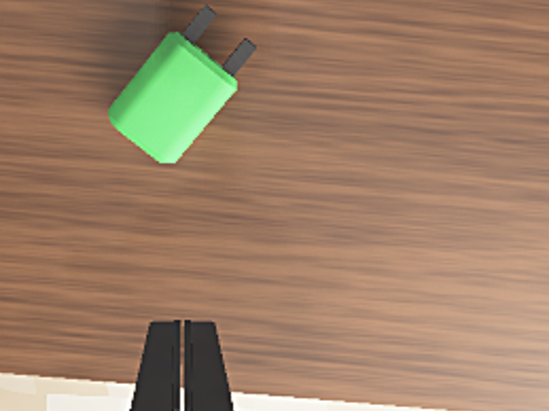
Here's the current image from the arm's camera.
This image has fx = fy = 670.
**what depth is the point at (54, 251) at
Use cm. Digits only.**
30.8

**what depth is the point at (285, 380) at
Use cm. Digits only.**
34.7

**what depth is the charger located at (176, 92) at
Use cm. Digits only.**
27.1

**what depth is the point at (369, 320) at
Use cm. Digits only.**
34.1

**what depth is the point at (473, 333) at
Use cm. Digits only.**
35.0

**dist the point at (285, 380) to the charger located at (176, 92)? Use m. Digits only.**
0.160

